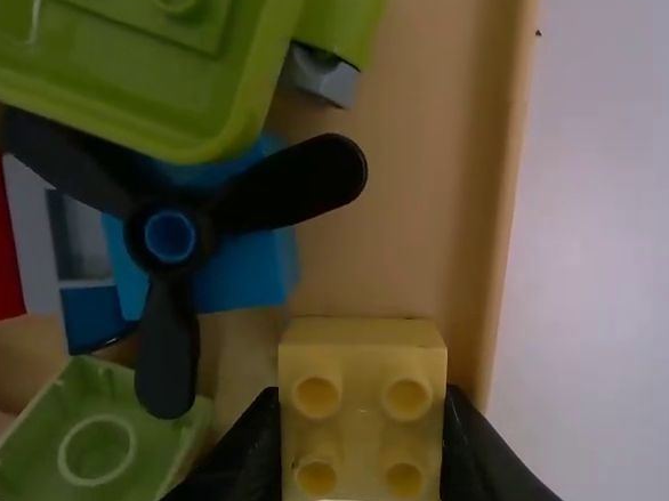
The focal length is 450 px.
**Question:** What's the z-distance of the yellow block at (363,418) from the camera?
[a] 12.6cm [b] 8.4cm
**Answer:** b

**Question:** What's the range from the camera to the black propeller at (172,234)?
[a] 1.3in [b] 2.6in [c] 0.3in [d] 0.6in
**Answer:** b

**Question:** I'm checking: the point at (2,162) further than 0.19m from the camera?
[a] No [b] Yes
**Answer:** a

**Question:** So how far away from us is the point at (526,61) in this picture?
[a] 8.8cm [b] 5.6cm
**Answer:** a

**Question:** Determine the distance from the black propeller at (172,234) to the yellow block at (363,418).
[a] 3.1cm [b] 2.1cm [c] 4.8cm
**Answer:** c

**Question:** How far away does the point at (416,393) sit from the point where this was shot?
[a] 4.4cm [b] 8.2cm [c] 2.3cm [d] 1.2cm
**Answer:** b

